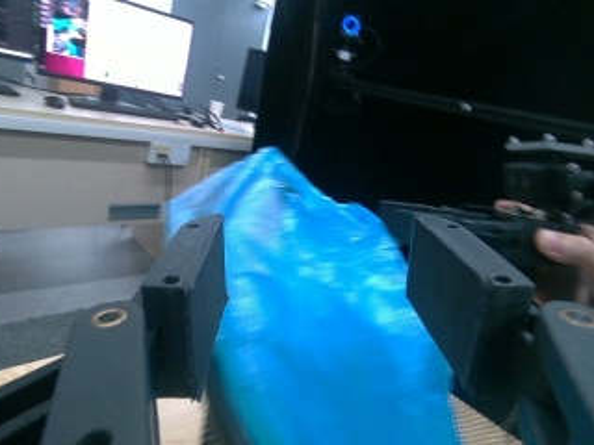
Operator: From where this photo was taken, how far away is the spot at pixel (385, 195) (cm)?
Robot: 145 centimetres.
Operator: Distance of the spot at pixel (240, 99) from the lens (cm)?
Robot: 232 centimetres or so.
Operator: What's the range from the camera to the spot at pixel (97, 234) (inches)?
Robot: Roughly 82 inches.
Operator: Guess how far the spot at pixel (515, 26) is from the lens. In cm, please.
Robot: Close to 113 centimetres.
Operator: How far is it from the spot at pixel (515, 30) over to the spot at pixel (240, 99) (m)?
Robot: Looks like 1.52 metres.
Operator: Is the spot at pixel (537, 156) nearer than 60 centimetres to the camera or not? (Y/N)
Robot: Y.
